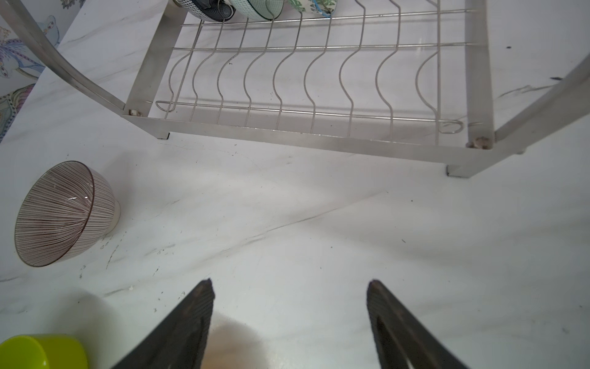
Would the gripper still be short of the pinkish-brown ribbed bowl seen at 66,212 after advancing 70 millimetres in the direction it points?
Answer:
yes
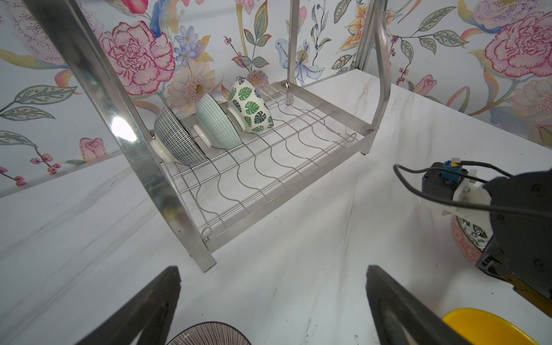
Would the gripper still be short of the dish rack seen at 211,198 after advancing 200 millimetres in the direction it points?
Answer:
yes
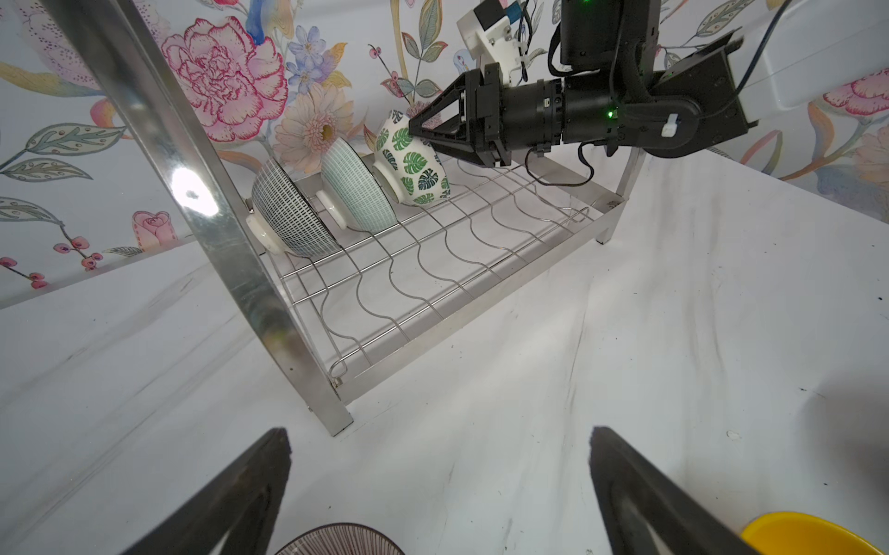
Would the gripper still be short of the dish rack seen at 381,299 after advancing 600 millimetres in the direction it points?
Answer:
no
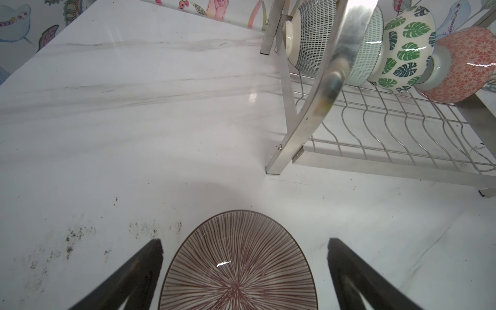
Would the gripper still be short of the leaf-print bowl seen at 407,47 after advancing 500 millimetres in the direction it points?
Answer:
no
